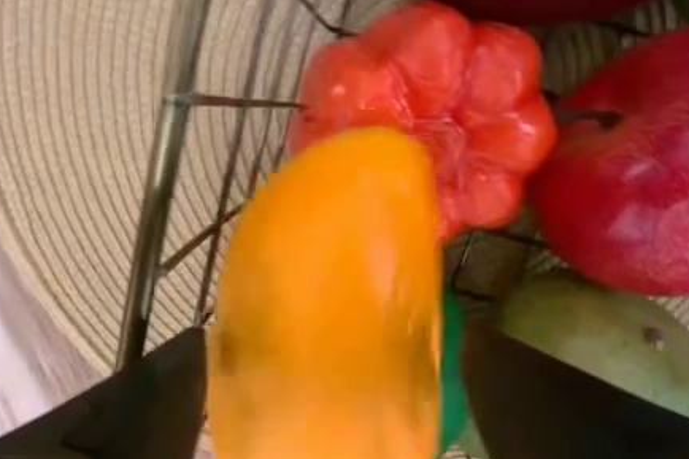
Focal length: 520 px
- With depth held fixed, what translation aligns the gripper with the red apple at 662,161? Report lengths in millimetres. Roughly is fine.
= right 94 and up 33
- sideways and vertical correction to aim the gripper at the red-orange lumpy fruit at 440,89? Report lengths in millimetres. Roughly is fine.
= right 33 and up 51
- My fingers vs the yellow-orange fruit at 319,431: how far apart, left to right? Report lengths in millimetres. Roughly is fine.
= left 3
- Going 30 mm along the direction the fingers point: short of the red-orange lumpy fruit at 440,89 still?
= yep
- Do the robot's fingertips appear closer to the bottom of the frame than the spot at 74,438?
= nope
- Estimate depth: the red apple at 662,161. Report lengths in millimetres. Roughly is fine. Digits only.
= 141
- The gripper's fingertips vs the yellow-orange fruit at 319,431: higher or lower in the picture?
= higher
